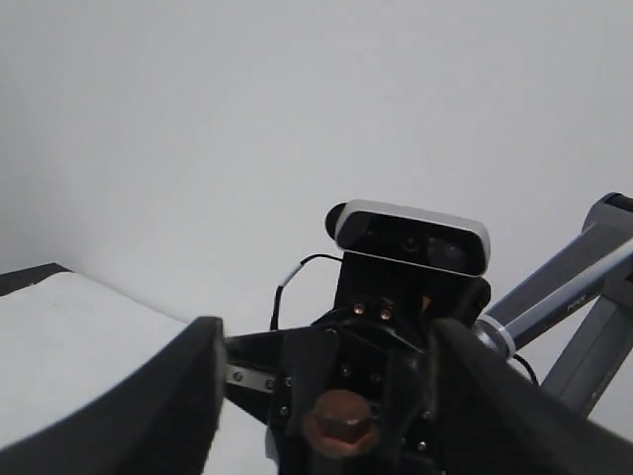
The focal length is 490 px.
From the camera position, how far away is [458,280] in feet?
0.813

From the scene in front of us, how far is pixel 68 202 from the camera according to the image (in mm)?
787

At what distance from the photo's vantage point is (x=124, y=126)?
2.385ft

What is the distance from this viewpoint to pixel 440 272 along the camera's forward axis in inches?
9.66

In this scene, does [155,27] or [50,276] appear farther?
[50,276]

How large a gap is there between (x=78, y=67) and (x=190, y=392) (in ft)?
2.436

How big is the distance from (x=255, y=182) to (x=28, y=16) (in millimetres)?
417

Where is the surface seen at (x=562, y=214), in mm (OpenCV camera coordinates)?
(298, -3, 600)

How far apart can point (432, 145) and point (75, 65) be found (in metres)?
0.527

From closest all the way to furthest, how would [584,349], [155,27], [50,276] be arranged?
[584,349], [155,27], [50,276]

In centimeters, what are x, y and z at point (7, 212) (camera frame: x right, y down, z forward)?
(-51.7, -0.7, 82.3)

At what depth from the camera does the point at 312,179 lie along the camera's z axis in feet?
2.202

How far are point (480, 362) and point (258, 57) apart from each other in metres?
0.607

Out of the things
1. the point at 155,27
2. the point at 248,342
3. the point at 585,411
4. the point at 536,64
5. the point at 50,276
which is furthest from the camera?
the point at 50,276

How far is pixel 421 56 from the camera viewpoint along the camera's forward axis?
1.954 feet

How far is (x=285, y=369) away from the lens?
0.664 ft

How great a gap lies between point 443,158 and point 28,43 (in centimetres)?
62.9

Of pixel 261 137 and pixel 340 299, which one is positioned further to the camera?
pixel 261 137

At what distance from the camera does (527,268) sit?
62.6 cm

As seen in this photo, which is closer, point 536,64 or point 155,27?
point 536,64

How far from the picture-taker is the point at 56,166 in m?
0.776

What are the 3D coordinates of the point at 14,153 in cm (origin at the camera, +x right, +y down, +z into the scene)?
(-48.5, -10.0, 79.0)
